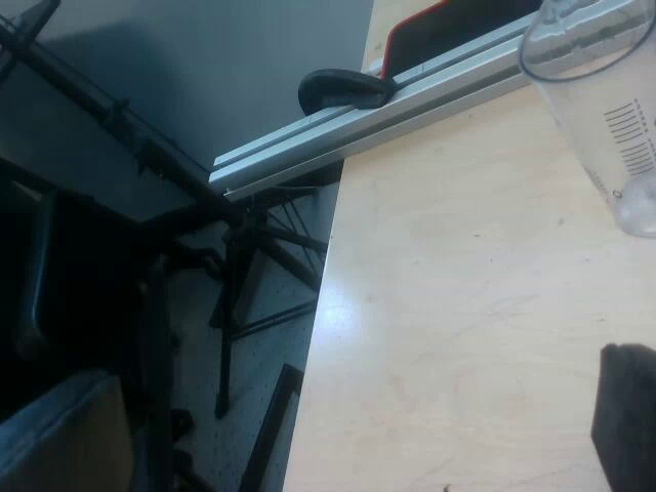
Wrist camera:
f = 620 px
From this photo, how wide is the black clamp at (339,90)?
2.5 cm

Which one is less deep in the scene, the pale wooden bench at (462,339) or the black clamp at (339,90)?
the pale wooden bench

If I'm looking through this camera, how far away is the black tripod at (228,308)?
170.4 cm

